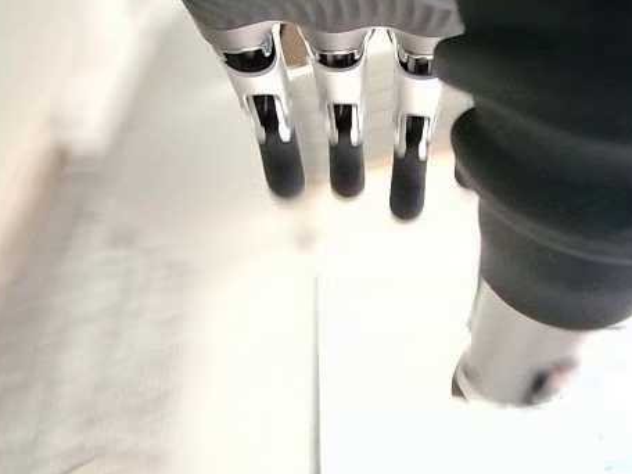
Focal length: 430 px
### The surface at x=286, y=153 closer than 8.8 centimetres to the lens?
No.

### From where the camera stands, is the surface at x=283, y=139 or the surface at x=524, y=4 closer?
surface at x=524, y=4

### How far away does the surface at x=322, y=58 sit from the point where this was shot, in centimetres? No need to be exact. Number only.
13

